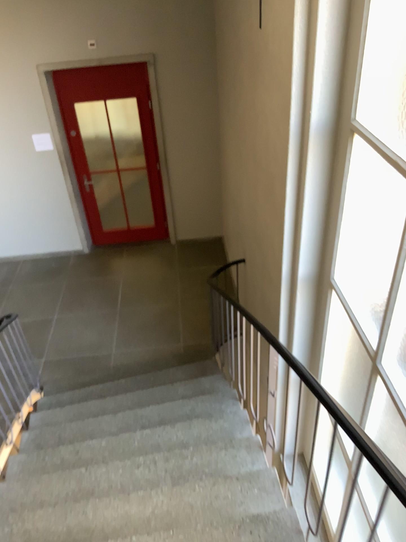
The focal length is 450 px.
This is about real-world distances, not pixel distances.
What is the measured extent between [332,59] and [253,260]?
6.99 ft

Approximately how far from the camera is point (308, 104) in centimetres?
211

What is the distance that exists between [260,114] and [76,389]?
2802 millimetres

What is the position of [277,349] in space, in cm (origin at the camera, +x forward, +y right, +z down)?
(239, 40, 44)

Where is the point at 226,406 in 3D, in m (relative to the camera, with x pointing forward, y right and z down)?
(3.32, 0.18, 1.03)

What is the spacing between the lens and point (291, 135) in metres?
2.35

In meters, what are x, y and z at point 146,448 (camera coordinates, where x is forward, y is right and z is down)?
(2.88, -0.36, 1.16)

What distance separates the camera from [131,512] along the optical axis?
231 centimetres

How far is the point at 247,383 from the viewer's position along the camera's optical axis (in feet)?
10.6

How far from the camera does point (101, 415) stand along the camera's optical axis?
11.4 ft

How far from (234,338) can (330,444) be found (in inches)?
50.2

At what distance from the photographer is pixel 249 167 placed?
373cm

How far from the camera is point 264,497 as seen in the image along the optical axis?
232 centimetres

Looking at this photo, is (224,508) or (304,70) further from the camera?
(224,508)

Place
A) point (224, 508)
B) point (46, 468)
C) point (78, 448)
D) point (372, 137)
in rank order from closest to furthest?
point (372, 137), point (224, 508), point (46, 468), point (78, 448)

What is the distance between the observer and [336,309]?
268 cm

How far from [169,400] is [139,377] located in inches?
26.2

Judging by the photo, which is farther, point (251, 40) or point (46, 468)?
point (251, 40)

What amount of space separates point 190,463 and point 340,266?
1.43 meters

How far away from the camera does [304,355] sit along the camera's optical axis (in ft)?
10.2

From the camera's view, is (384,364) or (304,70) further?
(304,70)

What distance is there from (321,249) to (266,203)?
513mm

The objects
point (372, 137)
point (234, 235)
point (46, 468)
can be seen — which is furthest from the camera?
point (234, 235)
